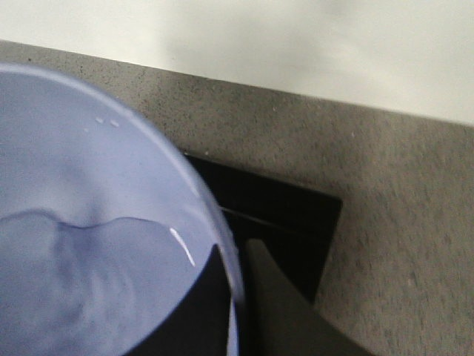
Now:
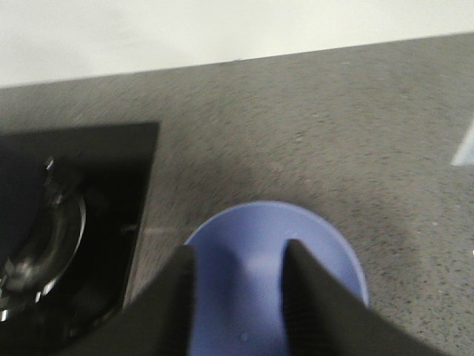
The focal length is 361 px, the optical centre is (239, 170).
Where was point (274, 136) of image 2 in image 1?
out of view
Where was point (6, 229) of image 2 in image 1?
out of view
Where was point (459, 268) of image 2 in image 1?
out of view
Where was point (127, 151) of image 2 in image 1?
[294, 231]
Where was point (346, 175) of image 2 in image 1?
out of view
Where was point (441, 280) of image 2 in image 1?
out of view
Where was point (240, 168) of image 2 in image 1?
[456, 329]
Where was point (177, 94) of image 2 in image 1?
[373, 158]
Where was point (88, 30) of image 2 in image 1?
[279, 44]
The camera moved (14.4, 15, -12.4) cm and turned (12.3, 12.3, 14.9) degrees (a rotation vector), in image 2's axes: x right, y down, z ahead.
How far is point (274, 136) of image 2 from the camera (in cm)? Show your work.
Match in image 1: out of view, so can't triangulate
Depth by eye ≈ 43.6 cm
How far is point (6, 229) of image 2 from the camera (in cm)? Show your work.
Match in image 1: out of view, so can't triangulate
Depth by eye ≈ 30.9 cm
